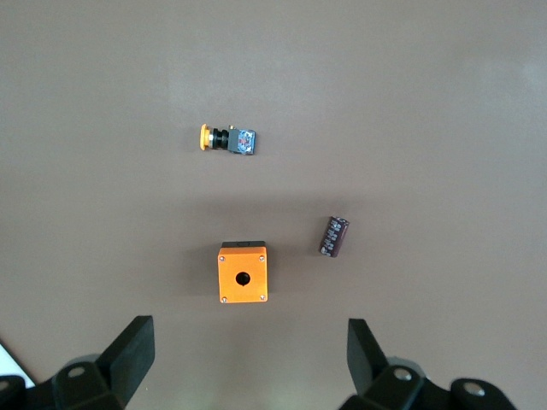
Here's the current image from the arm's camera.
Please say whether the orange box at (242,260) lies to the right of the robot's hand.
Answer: nope
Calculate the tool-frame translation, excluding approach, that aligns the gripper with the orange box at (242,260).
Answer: left by 35 millimeters; down by 57 millimeters
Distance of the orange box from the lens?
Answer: ~489 millimeters
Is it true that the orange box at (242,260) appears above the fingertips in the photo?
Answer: yep
